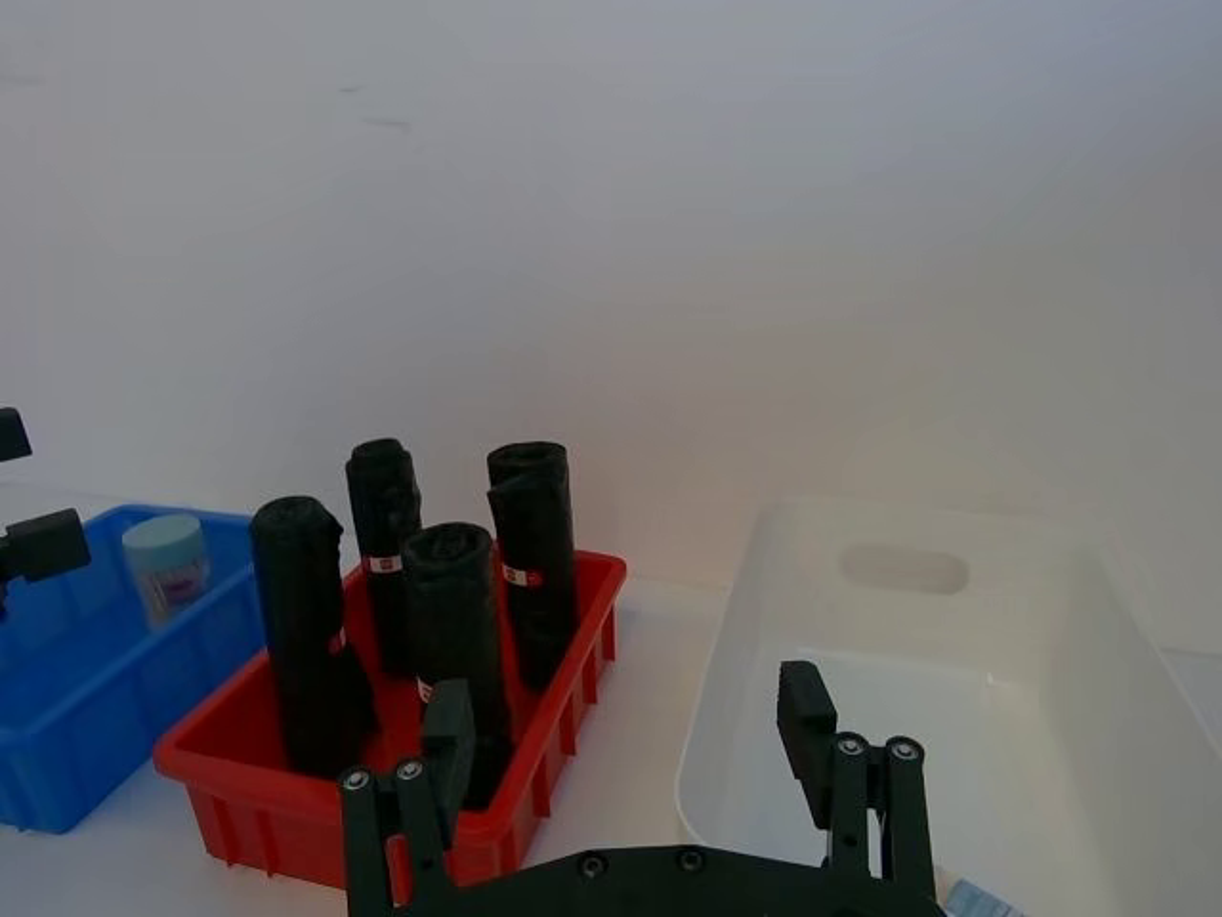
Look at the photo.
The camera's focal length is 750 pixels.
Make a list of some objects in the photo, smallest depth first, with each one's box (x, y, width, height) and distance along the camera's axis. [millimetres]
black garbage bag roll: [405, 523, 109, 285]; 336 mm
red plastic basket: [155, 552, 471, 336]; 342 mm
blue plastic basket: [0, 506, 263, 327]; 389 mm
black garbage bag roll: [250, 497, 128, 282]; 394 mm
white plastic bin: [676, 501, 546, 416]; 406 mm
black garbage bag roll: [487, 441, 92, 251]; 431 mm
black garbage bag roll: [346, 437, 76, 239]; 452 mm

